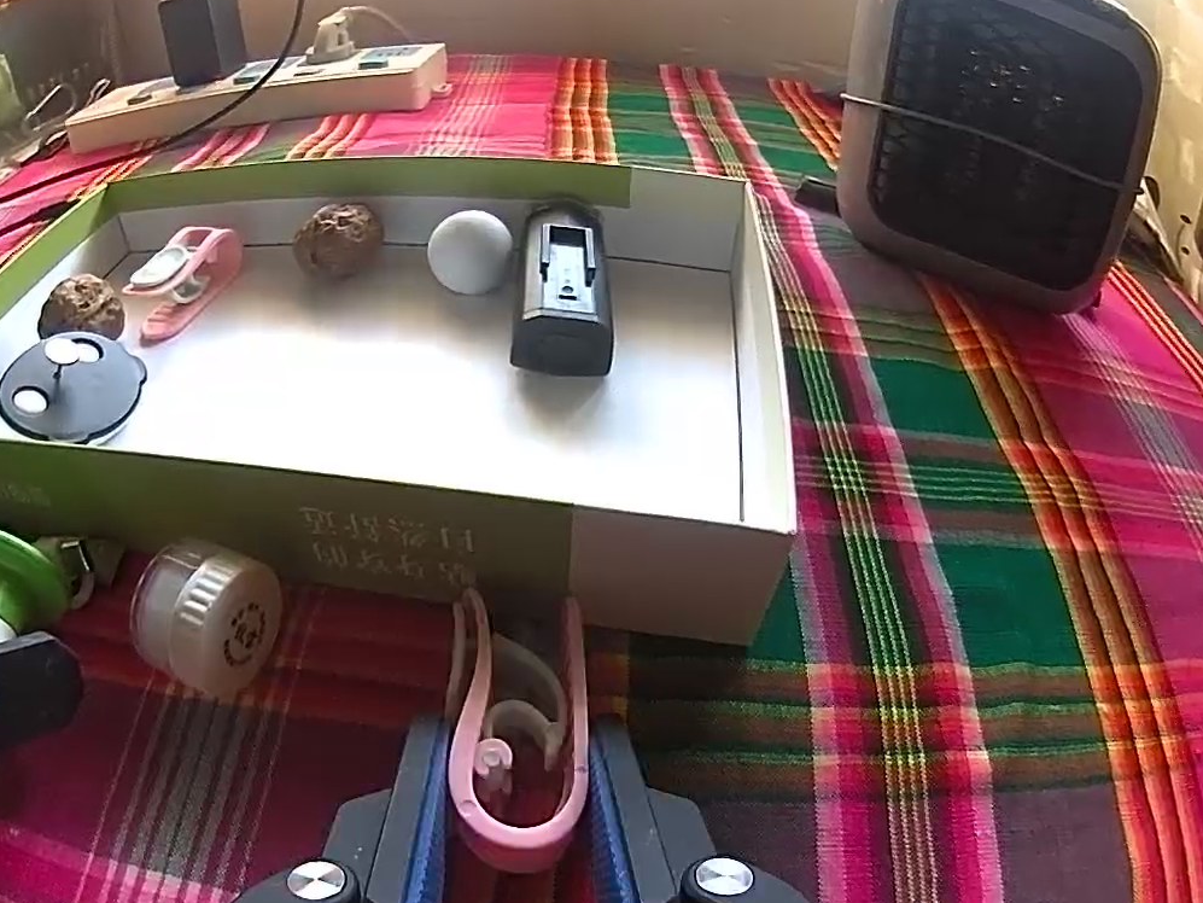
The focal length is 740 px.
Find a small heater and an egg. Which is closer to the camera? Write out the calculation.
Small heater: at (999, 108), depth ≈ 17.3 cm
Egg: at (469, 250), depth ≈ 20.5 cm
Comparison: 17.3 < 20.5
Answer: small heater
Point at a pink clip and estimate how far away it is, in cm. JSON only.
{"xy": [202, 261], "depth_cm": 21.3}
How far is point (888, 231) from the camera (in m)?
0.227
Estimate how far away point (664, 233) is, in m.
0.218
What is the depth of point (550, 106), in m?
0.355
